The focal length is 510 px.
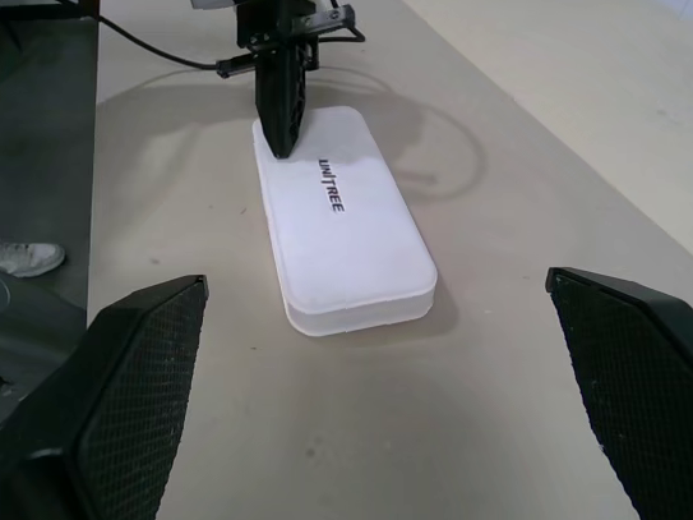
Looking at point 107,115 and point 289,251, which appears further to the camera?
point 107,115

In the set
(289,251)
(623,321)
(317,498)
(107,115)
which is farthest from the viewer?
(107,115)

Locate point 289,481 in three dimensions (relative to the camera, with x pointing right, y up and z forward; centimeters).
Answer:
(-2.5, -9.7, 22.1)

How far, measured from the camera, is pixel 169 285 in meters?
0.091

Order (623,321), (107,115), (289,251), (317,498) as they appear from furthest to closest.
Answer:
(107,115)
(289,251)
(317,498)
(623,321)

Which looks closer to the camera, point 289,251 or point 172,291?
point 172,291

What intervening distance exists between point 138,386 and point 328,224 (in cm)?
24.2

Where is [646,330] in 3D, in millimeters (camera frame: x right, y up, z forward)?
(43, -10, 72)

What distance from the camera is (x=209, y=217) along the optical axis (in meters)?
0.343

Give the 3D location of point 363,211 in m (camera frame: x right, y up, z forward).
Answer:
(0.010, 0.031, 0.317)

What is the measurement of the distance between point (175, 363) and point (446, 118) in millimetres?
404

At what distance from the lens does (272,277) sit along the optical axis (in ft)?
1.022

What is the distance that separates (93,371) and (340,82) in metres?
0.449

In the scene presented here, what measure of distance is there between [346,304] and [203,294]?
0.167 meters

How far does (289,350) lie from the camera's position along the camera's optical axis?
10.73 inches

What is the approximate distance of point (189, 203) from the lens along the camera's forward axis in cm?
35.1

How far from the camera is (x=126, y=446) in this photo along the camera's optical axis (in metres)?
0.064

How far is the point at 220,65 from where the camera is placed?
39.1cm

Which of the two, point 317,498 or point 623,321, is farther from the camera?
point 317,498

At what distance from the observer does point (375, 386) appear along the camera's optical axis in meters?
0.259

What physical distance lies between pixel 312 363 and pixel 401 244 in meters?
0.087

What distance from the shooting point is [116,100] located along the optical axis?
0.432 metres

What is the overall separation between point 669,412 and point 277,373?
0.213 metres
